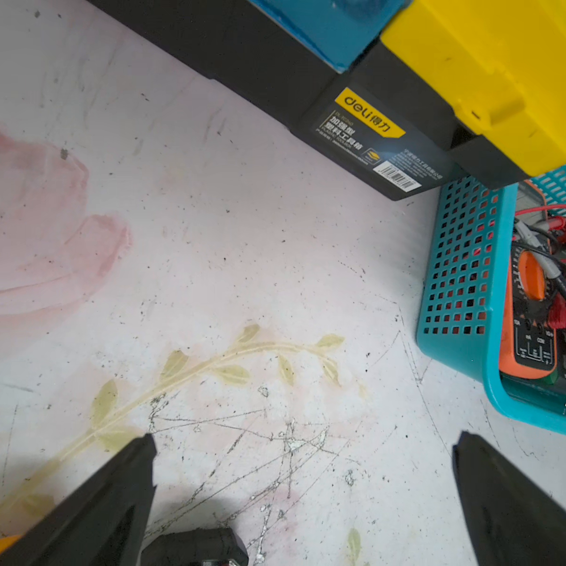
Imagine wiping the image blank with a sideways stroke beginning at the left border. Does the orange-yellow multimeter at (528, 360) vanish ahead of the centre point? Answer in JSON.
Answer:
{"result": "no"}
Which side of centre would the orange-yellow multimeter at (528, 360) appear on in a copy of this photo wrongly mirrored left-to-right once, right or left? Answer in JSON.
Answer:
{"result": "left"}
Does the basket at (459, 331) come after or before the image centre in a left-to-right scan? Answer in JSON.
Answer:
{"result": "after"}
